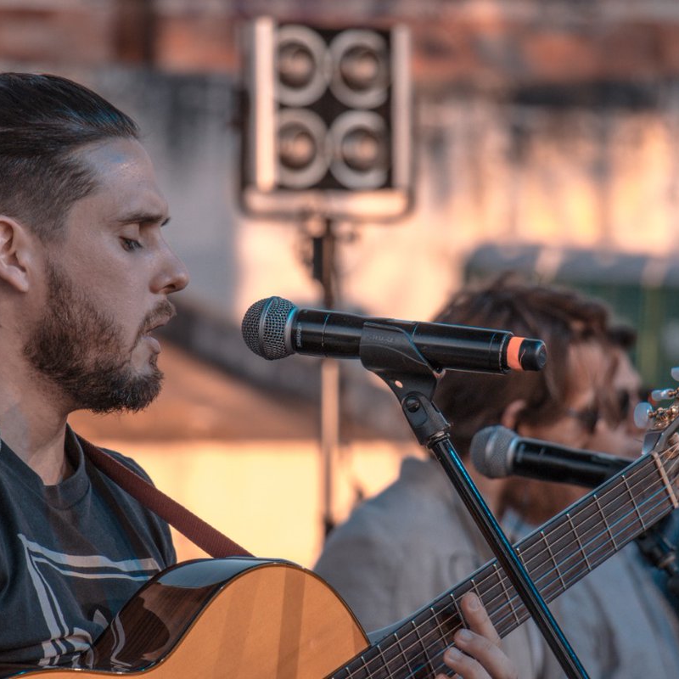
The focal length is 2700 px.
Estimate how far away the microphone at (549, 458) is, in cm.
530.5
